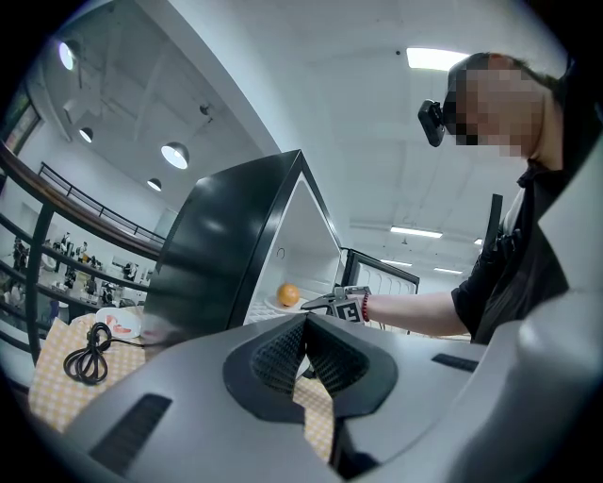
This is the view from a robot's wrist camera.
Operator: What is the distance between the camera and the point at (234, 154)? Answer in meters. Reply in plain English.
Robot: That's 2.66 metres.
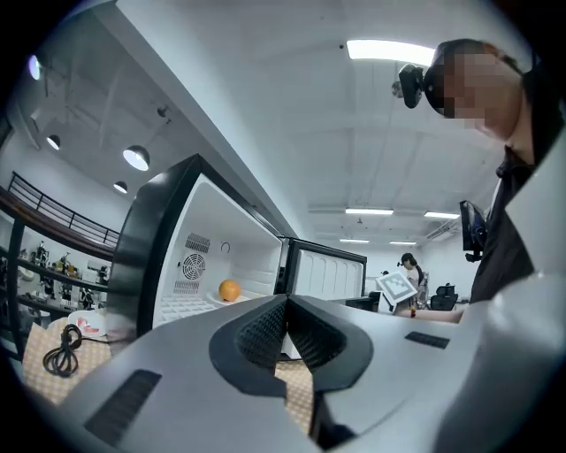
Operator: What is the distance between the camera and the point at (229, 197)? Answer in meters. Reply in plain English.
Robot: That's 0.25 metres.
